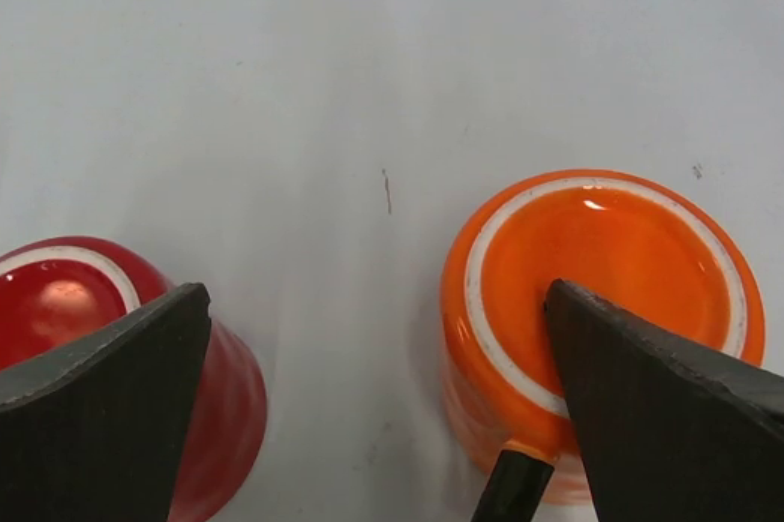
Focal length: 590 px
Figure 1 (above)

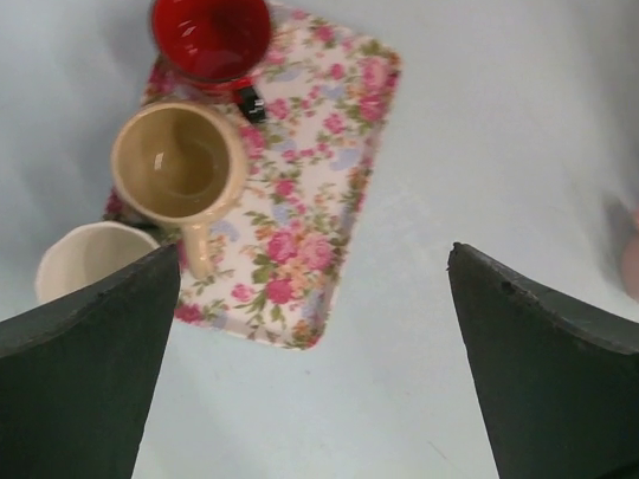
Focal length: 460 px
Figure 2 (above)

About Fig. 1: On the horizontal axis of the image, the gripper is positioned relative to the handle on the left.
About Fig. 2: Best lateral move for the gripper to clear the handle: right.
